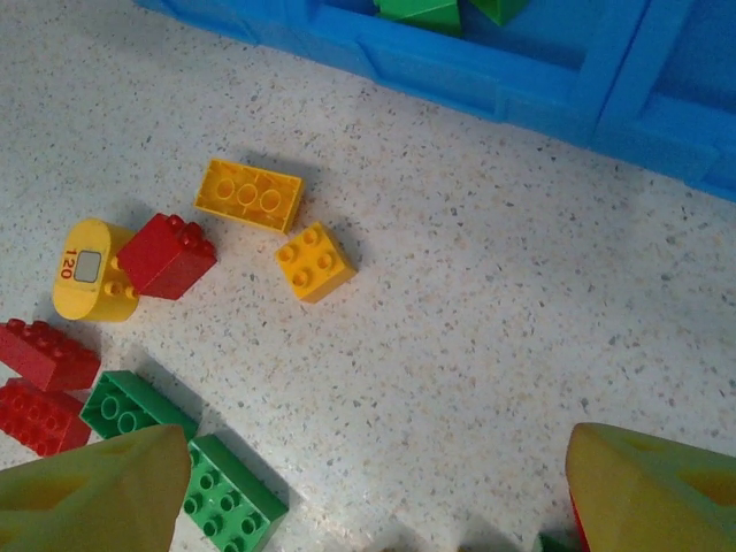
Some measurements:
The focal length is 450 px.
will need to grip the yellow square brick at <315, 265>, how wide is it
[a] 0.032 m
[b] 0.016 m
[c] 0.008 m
[a] 0.032 m
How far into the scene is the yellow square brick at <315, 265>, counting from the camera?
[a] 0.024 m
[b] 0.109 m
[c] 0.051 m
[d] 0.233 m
[d] 0.233 m
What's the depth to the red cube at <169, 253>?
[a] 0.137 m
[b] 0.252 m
[b] 0.252 m
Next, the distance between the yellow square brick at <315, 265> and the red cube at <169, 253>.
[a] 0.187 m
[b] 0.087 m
[b] 0.087 m
